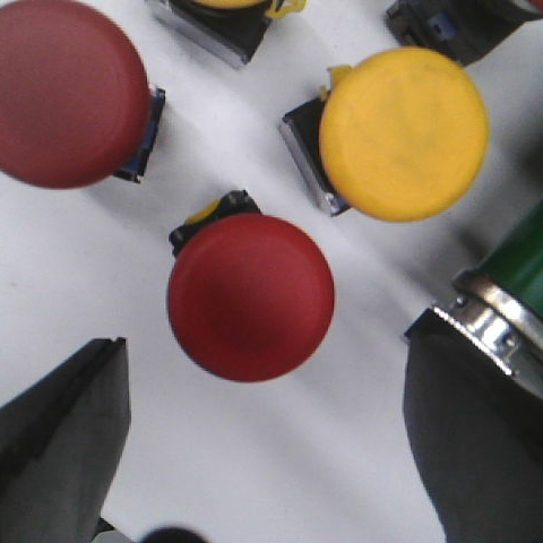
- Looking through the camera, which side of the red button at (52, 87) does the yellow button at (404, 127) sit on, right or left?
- right
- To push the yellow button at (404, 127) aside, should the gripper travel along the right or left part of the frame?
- right
